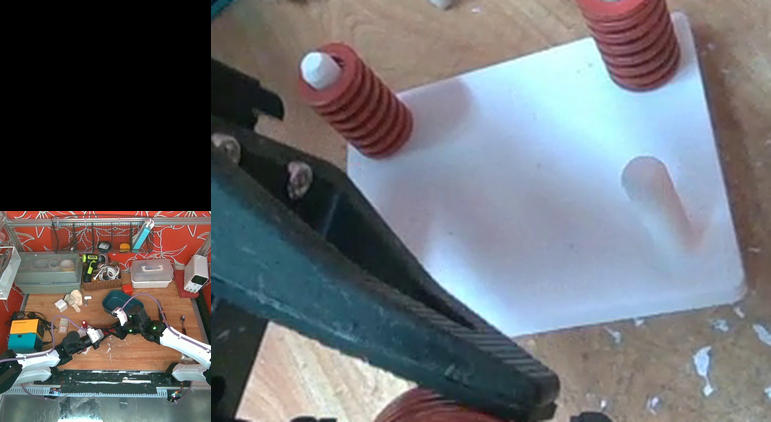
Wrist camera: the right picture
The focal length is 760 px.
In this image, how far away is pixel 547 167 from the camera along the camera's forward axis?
1.011 feet

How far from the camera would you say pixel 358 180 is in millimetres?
343

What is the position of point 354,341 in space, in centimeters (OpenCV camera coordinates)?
(-1.8, 1.7, 9.9)

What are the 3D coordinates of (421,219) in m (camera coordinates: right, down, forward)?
(-0.030, 0.004, 0.322)

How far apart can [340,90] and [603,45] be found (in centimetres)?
10.4

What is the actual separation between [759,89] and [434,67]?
152mm

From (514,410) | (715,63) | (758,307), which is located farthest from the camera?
(715,63)

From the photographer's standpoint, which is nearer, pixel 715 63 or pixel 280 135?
pixel 715 63

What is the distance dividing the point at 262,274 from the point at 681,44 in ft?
0.798

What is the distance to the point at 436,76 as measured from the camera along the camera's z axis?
14.52 inches

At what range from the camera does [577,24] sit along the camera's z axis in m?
0.349

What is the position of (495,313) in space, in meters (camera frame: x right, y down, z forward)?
(0.001, 0.039, 0.293)

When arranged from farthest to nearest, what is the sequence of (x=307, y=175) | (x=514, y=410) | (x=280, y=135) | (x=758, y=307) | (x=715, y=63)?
(x=280, y=135)
(x=715, y=63)
(x=758, y=307)
(x=307, y=175)
(x=514, y=410)

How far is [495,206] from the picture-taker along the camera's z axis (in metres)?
0.311

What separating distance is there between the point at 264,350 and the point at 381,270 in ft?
0.756

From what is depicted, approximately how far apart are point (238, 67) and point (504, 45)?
6.58 inches

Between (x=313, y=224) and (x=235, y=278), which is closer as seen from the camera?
(x=235, y=278)

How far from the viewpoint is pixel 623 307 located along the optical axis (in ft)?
0.909

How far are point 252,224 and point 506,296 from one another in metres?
0.199

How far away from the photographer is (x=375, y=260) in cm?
13.7

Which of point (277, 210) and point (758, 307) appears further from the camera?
point (758, 307)

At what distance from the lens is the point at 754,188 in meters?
0.288

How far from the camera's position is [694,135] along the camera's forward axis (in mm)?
289
